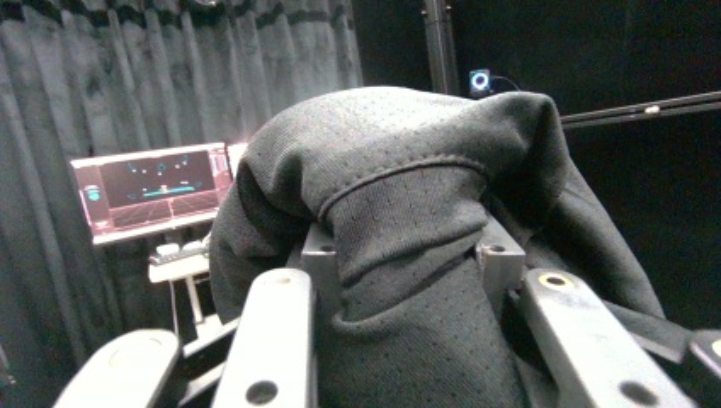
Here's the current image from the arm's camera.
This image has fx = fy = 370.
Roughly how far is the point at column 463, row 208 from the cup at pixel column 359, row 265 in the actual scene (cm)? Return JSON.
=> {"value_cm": null}
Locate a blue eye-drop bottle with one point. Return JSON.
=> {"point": null}
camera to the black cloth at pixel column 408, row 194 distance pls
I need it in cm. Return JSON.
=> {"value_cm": 8.0}
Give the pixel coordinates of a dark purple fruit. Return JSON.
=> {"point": null}
